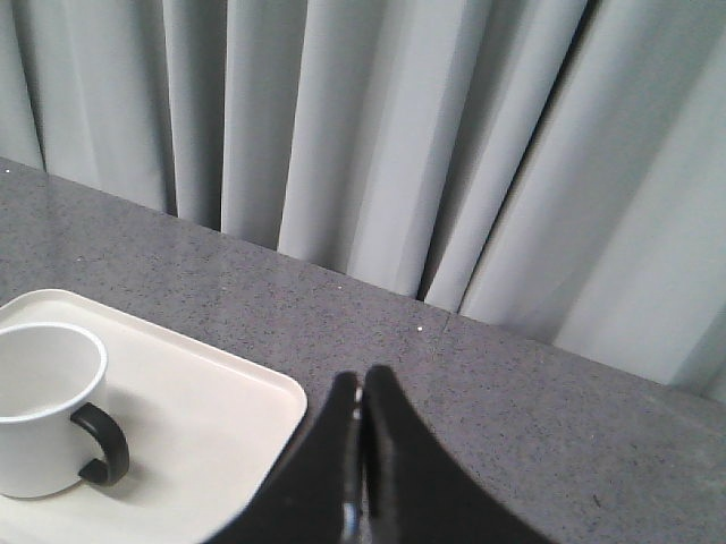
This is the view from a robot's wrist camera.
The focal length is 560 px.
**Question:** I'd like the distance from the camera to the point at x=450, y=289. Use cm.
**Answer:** 64.8 cm

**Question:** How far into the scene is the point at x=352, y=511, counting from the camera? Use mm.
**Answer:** 67 mm

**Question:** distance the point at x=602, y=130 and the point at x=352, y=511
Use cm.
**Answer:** 53.4 cm

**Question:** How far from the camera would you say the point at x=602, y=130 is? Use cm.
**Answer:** 52.6 cm

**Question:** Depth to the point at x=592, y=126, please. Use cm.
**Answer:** 51.9 cm

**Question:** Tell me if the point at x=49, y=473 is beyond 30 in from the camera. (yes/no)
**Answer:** no

